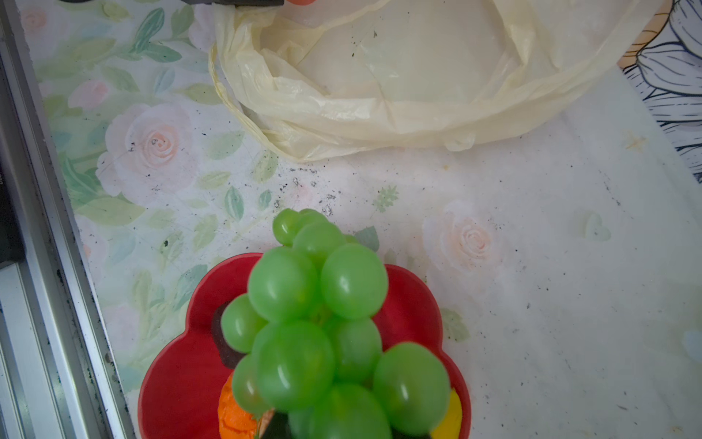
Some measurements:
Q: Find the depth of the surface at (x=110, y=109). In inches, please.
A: 10.9 inches
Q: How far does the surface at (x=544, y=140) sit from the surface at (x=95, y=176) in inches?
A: 20.8 inches
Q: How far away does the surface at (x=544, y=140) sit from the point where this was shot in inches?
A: 12.5 inches
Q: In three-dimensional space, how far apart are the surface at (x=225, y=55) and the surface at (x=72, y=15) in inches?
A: 9.7 inches
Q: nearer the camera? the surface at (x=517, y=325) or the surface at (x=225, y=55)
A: the surface at (x=225, y=55)
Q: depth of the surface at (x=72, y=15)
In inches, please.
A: 11.6 inches
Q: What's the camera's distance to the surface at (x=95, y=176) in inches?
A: 10.3 inches
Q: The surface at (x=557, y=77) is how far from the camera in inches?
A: 8.1 inches
